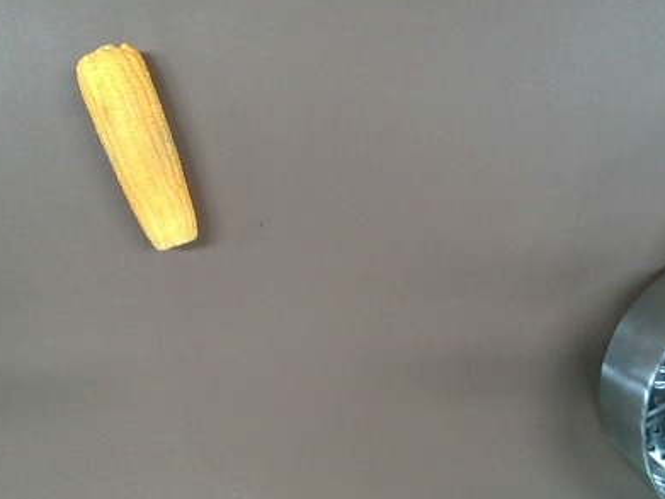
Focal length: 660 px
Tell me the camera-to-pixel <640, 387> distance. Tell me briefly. 50.9cm.
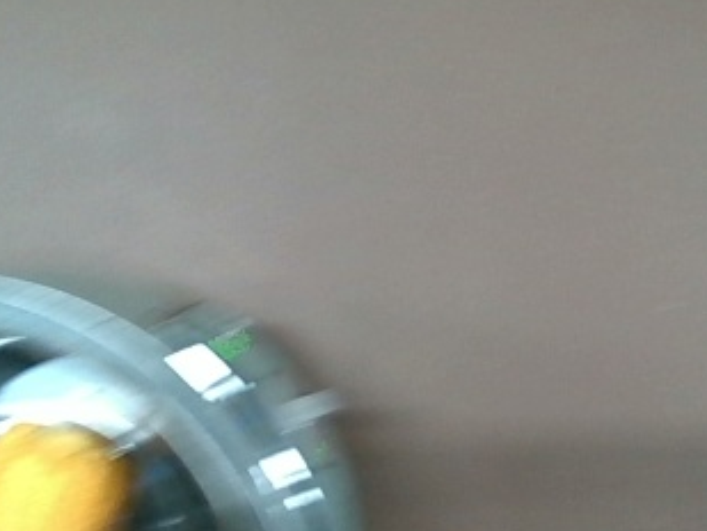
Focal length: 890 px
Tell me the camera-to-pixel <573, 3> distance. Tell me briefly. 41.6cm.
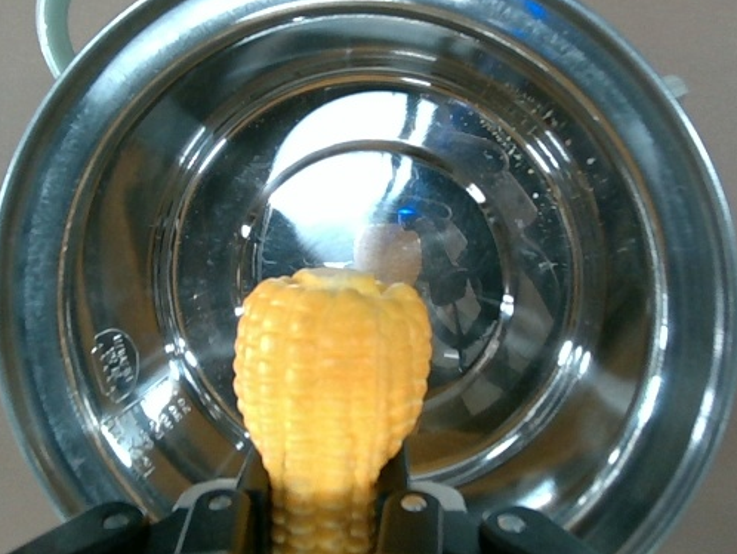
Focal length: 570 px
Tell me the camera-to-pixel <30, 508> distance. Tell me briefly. 36.1cm.
